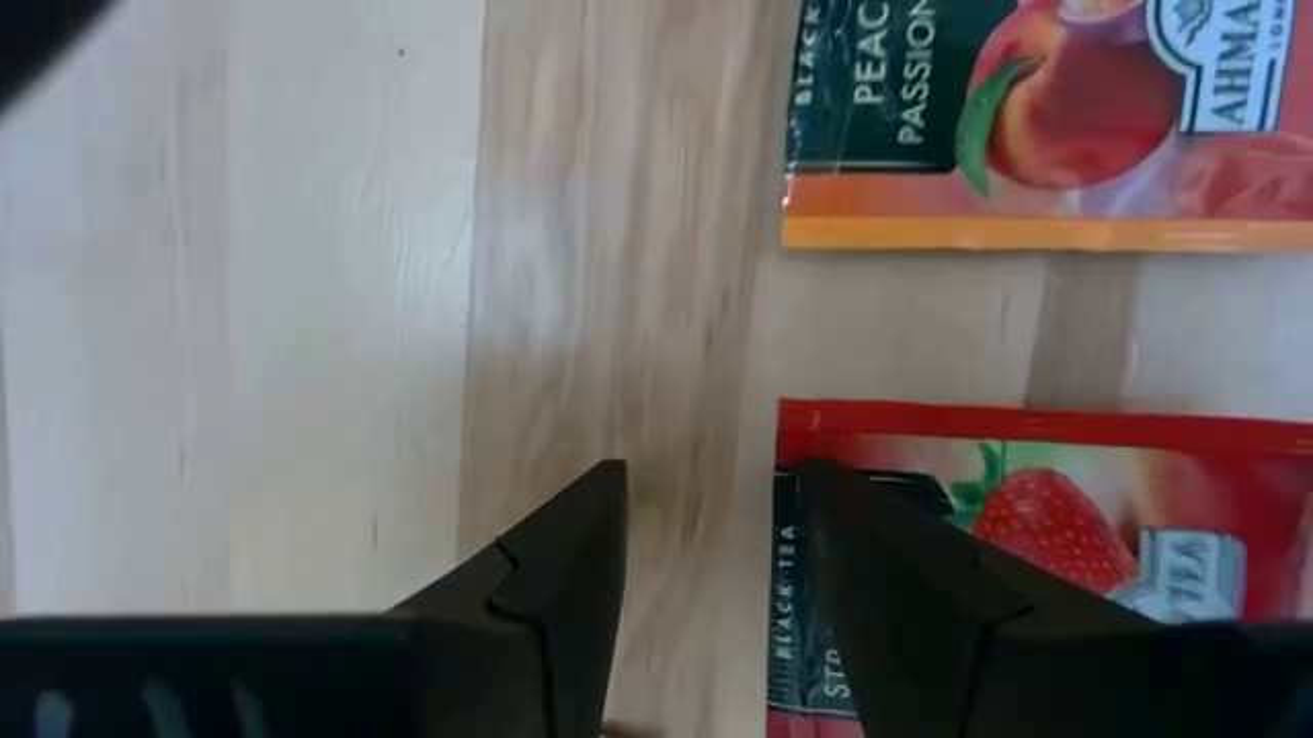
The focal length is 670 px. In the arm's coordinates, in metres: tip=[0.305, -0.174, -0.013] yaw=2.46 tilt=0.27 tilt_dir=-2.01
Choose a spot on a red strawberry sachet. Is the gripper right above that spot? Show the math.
Red strawberry sachet: pixel (1151, 505)
Going straight down, the gripper lands at: (722, 493)
Gap right in the picture: about 0.065 m
Gap up in the picture: about 0.000 m
Picture right, in the arm's axes = (cos(yaw), sin(yaw)) = (cos(2.46), sin(2.46)) = (-0.777, 0.630)
Picture up, in the arm's axes = (-sin(yaw), cos(yaw)) = (-0.630, -0.777)
Move = gap right * picture right + gap up * picture up = 0.065 * (-0.777, 0.630) + 0.000 * (-0.630, -0.777) = (-0.051, 0.041) m
Goal = tip + move = (0.305, -0.174) + (-0.051, 0.041) = (0.254, -0.133) m
Distance to move = sqrt((-0.051)^2 + 0.041^2) = 0.065 m
Lined up (within 0.02 m)? 0.065 >= 0.02, so no
